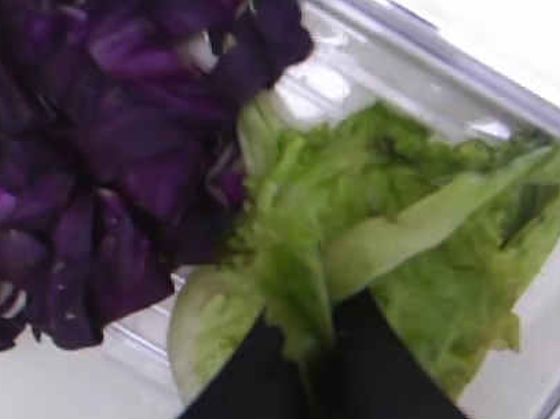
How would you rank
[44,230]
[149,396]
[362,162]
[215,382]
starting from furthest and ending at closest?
[149,396] → [44,230] → [362,162] → [215,382]

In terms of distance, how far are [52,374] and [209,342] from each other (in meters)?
0.056

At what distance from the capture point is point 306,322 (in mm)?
100

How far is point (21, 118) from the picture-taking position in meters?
0.168

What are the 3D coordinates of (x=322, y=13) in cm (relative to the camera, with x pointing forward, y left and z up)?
(17.0, -1.1, 5.1)

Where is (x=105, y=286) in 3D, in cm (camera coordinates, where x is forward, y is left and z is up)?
(18.0, 4.5, -1.9)

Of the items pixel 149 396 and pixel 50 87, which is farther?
pixel 149 396

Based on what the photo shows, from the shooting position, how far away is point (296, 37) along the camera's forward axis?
169 millimetres

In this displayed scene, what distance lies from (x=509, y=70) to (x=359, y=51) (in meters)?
0.039

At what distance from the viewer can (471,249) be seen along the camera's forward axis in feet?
0.526

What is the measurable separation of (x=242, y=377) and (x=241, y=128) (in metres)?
0.096

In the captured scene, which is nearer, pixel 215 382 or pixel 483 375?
pixel 215 382

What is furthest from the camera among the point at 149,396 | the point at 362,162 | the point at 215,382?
the point at 149,396

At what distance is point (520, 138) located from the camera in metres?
0.170

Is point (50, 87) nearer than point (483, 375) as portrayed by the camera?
Yes

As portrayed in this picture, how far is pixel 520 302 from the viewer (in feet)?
0.614

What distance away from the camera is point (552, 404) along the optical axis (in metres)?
0.195

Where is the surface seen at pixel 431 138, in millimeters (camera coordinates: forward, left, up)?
(175, -40, 19)

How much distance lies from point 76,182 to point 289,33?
2.60 inches

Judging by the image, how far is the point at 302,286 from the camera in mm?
109

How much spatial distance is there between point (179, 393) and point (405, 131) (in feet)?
0.331

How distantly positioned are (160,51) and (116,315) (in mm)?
71

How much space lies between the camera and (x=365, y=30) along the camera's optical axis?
0.170m
